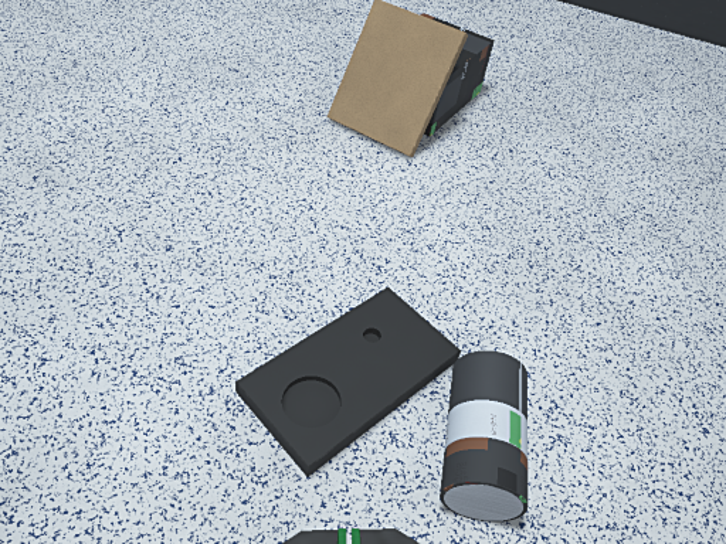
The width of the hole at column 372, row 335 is 0.3in.
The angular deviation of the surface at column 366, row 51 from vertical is 34 deg.
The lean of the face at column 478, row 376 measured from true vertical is 61 deg.
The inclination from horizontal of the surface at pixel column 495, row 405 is 2 deg.
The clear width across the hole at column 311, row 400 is 1.0in.
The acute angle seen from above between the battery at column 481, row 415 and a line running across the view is 79 deg.
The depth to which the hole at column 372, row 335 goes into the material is 0.2in.
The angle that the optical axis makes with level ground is 46 deg.
